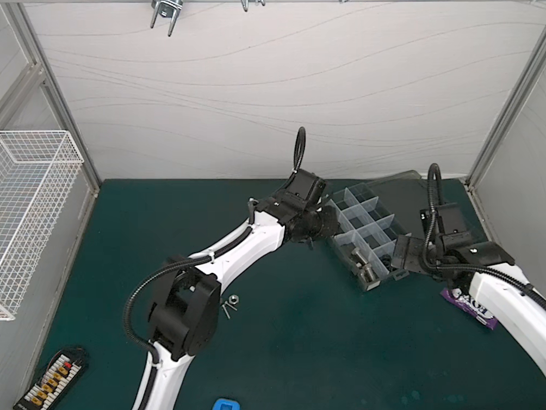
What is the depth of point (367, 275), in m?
1.019
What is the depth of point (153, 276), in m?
0.512
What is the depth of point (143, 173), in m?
1.263
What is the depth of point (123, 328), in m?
0.512
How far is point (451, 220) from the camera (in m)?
0.653
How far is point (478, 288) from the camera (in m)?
0.570
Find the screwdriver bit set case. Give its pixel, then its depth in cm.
(67, 363), 86.2 cm
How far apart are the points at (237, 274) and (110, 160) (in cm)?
78.6
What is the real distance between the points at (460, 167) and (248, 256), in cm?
92.5
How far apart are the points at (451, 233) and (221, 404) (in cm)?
53.6
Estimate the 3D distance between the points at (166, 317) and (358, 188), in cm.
78.1
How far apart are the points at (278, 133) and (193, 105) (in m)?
0.249
